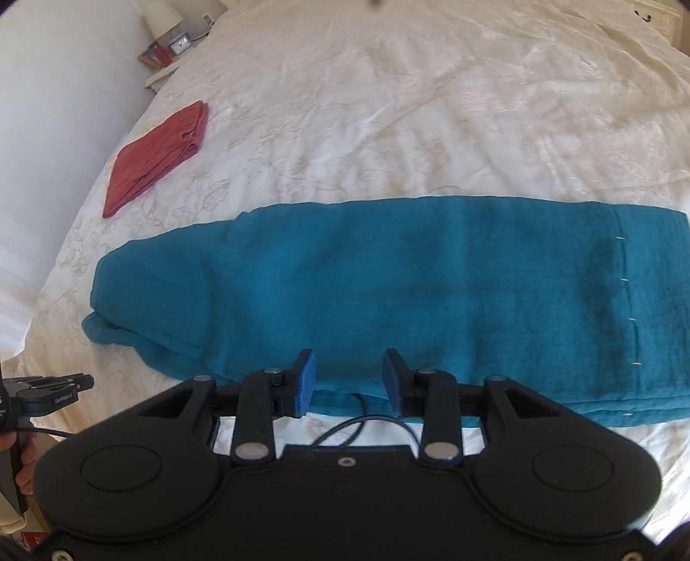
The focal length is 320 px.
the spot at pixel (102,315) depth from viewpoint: 41.3 cm.
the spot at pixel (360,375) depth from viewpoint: 28.2 cm.
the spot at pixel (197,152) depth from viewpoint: 56.3 cm.
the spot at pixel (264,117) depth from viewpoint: 52.8 cm.
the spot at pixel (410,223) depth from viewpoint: 33.1 cm.
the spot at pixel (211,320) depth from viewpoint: 36.3 cm.
